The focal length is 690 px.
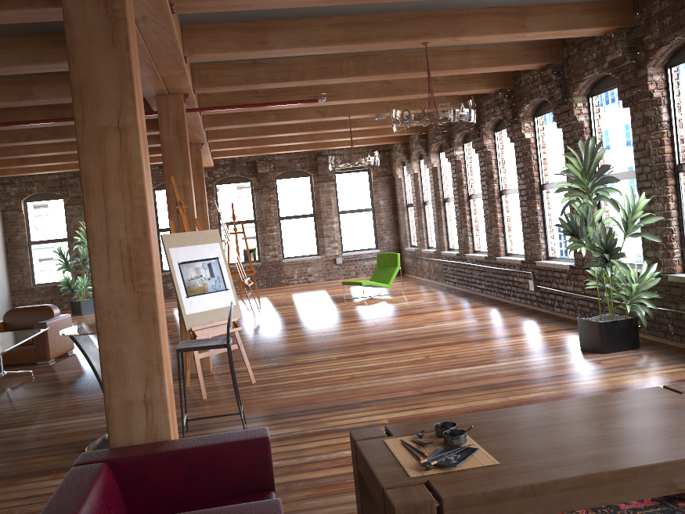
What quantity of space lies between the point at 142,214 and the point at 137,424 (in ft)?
3.24

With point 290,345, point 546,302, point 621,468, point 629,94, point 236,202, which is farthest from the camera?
point 236,202

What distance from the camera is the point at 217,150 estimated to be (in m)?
13.4

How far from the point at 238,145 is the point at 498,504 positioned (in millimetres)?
11639

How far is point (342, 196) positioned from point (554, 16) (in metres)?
11.0

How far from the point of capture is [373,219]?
57.3ft

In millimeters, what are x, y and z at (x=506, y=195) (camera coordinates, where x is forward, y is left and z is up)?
(10854, -2567, 962)

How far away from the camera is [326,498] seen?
3908mm

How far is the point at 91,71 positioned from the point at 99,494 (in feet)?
6.08

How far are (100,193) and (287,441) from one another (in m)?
2.51

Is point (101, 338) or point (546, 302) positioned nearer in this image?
point (101, 338)

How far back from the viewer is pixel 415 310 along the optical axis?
10901 millimetres

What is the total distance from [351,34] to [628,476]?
4810mm

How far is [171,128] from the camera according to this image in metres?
7.50

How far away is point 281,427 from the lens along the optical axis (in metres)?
5.35

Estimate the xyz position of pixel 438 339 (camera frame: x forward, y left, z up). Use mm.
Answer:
(8295, -1142, -978)

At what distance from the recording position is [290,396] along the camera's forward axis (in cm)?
629

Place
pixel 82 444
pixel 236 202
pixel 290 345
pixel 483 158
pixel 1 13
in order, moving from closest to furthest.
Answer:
1. pixel 1 13
2. pixel 82 444
3. pixel 290 345
4. pixel 483 158
5. pixel 236 202

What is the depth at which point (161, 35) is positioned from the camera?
5.26 m

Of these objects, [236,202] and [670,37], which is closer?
[670,37]

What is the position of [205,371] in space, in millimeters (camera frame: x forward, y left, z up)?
(7665, 1511, -1262)

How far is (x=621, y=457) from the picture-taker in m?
2.64

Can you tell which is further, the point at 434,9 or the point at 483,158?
the point at 483,158
